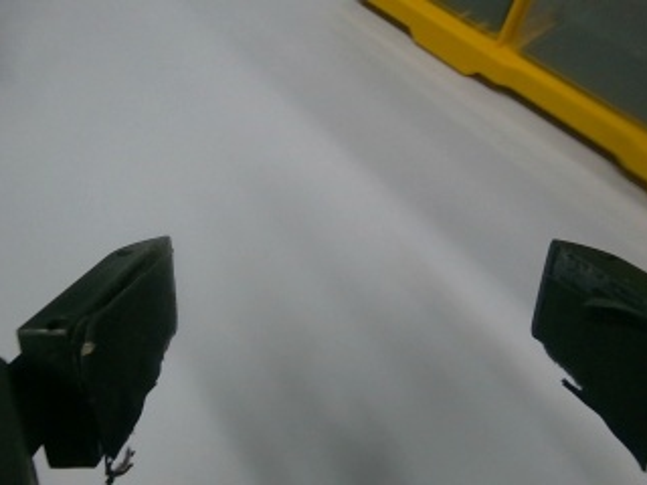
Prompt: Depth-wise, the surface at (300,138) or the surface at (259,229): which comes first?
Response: surface at (259,229)

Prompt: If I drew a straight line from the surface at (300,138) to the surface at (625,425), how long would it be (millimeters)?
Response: 232

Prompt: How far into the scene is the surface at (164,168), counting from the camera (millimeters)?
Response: 256

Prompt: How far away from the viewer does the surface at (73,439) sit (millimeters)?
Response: 66

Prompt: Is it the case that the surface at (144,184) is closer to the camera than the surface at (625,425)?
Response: no

